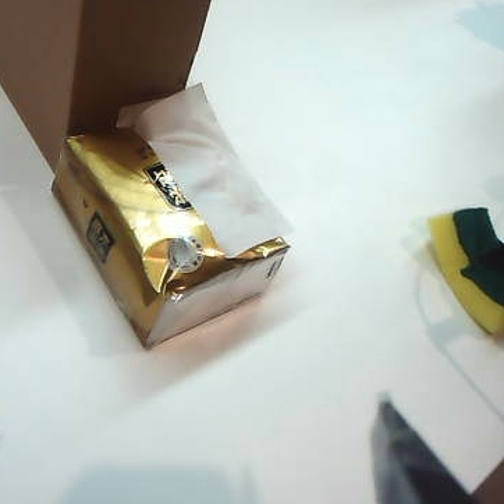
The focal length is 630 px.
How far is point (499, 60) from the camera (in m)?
0.82
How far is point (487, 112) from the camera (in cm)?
72.1
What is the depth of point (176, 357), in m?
0.39
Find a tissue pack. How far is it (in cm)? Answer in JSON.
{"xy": [166, 270], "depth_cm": 36.5}
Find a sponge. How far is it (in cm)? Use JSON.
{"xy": [500, 301], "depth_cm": 49.6}
